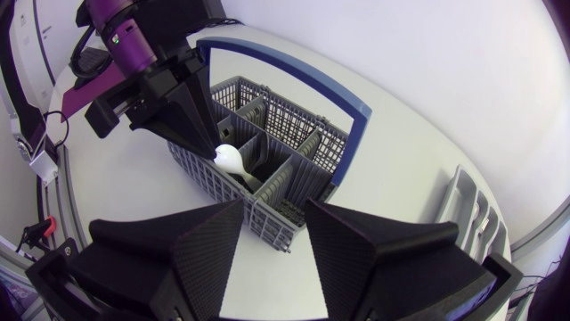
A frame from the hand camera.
what depth is the spot at [329, 216] at
Give it in cm. Return JSON. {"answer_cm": 9.0}
Is it the spot at [329, 269] or the spoon at pixel [229, 159] that's closer to the camera? Return JSON. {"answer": "spot at [329, 269]"}
The spot at [226, 179] and the spot at [375, 131]: which one is nearer to the camera? Return JSON. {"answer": "spot at [226, 179]"}
Compute the depth of the spot at [273, 44] in camera coordinates. Give it in cm. Return JSON. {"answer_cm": 73.4}
